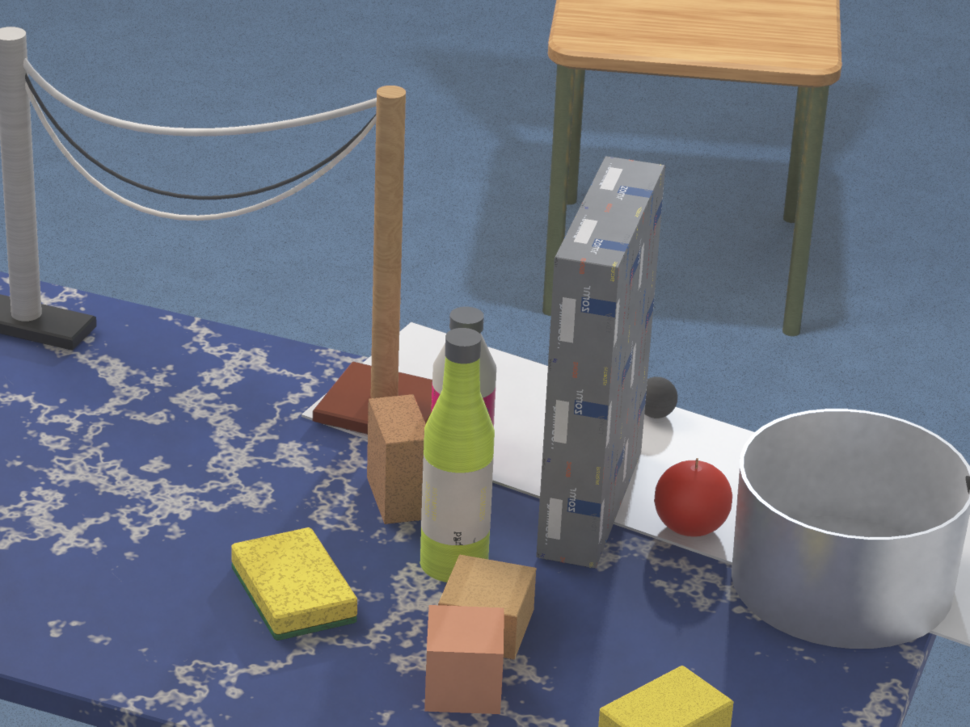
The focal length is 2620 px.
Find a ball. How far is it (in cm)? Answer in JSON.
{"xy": [660, 397], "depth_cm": 248.5}
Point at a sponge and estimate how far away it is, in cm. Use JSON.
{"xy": [293, 583], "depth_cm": 222.2}
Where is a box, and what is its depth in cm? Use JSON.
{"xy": [396, 457], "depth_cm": 231.1}
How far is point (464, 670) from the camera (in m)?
2.102
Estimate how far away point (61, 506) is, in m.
2.350
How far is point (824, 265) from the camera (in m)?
4.324
